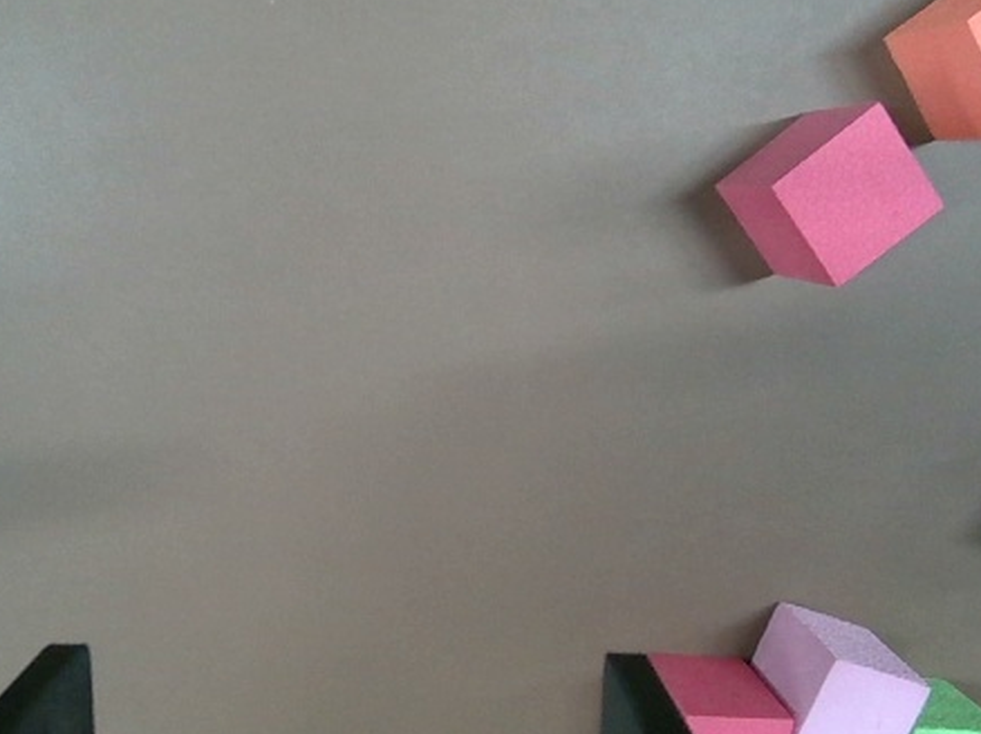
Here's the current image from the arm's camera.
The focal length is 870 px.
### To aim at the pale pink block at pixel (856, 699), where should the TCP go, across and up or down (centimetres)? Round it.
25 right; 14 down

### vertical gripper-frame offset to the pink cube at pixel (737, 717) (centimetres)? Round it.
14 down

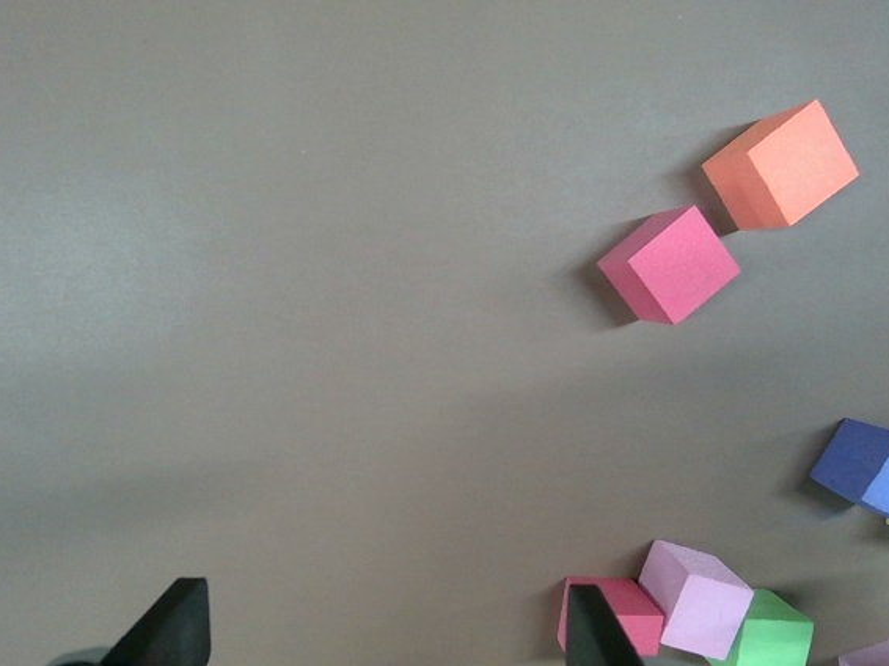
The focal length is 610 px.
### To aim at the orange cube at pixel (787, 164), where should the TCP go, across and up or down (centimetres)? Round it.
26 right; 19 up

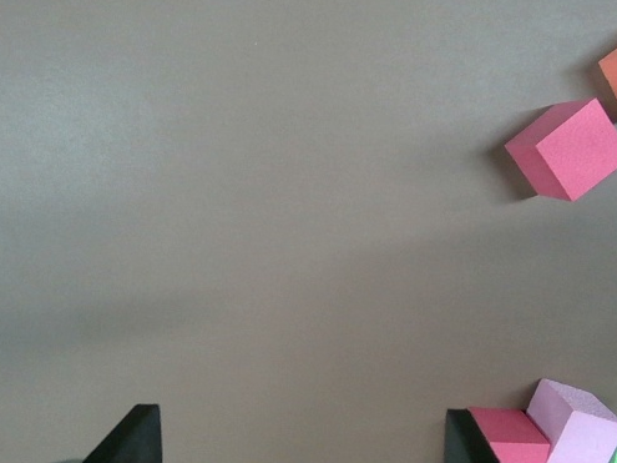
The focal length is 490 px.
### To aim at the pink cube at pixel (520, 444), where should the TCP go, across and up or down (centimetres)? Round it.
18 right; 14 down

